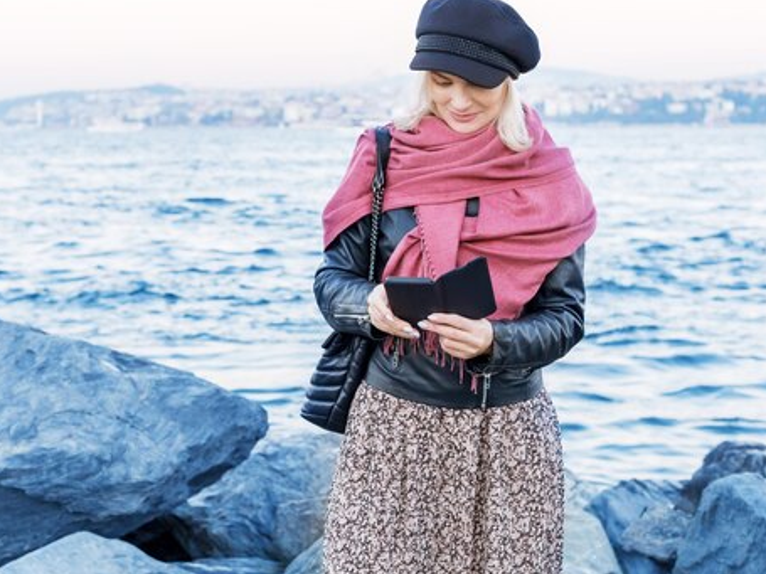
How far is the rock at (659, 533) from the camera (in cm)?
563.3
